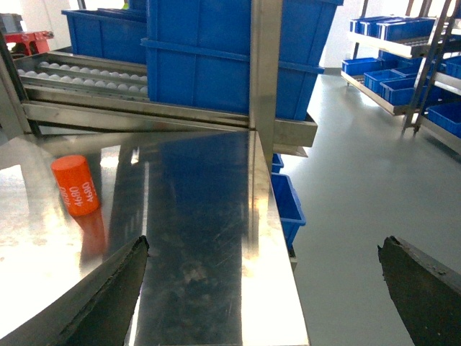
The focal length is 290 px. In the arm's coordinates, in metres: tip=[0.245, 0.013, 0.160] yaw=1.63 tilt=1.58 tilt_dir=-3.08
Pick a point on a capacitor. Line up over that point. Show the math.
Capacitor: at (75, 186)
Spot straight below the gripper: below the image
Error right in the image ~ -0.245 m
Error up in the image ~ 0.277 m
Image right, in the arm's axes = (cos(yaw), sin(yaw)) = (cos(1.63), sin(1.63)) = (-0.059, 0.998)
Image up, in the arm's axes = (-sin(yaw), cos(yaw)) = (-0.998, -0.059)
Move = error right * image right + error up * image up = -0.245 * (-0.059, 0.998) + 0.277 * (-0.998, -0.059) = (-0.262, -0.261) m
Goal = tip + move = (0.245, 0.013) + (-0.262, -0.261) = (-0.017, -0.248) m
Distance to move = sqrt((-0.262)**2 + (-0.261)**2) = 0.370 m
Lined up before moving (within 0.02 m)? 0.370 >= 0.02, so no
